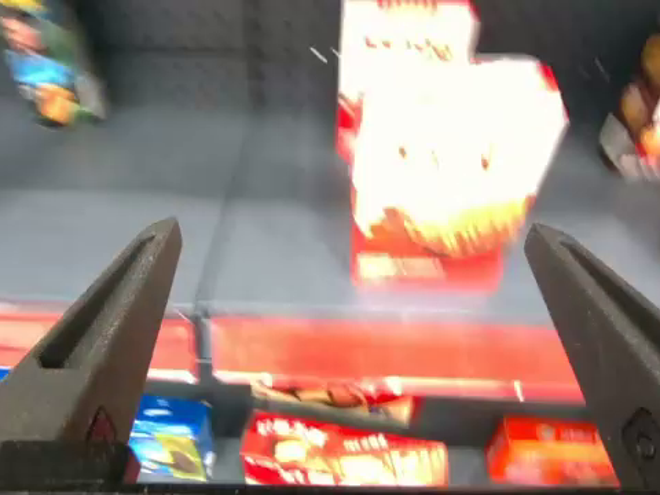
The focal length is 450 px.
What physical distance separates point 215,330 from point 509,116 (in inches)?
8.38

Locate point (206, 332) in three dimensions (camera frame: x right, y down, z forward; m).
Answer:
(-0.079, 0.054, 0.289)

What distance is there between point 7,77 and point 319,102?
13.40 inches

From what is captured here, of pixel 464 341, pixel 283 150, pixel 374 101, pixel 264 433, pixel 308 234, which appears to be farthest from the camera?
pixel 264 433

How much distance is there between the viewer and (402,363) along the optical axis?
1.001 ft

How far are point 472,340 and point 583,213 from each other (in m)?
0.169

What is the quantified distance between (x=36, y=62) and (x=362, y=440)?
1.688ft

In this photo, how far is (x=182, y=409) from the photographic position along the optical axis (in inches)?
21.07

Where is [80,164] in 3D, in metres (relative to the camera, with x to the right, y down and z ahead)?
(-0.228, -0.076, 0.408)

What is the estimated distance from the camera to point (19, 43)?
0.389 m

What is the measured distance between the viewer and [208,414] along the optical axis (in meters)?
0.543

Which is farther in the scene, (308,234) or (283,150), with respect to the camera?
(283,150)

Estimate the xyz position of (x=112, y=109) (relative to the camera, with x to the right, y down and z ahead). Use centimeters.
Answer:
(-23.5, -15.0, 48.2)

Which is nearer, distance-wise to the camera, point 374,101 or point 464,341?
point 374,101

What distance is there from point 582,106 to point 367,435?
17.73 inches

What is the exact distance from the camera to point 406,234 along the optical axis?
29.3 centimetres

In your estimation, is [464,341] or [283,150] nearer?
[464,341]

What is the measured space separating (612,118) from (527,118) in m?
0.263

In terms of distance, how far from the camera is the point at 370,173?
25.8 centimetres

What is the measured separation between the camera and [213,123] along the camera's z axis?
471 mm

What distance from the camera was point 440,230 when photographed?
0.954ft

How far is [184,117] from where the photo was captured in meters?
0.477

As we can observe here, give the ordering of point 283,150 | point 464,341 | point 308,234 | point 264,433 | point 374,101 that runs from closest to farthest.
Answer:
1. point 374,101
2. point 464,341
3. point 308,234
4. point 283,150
5. point 264,433
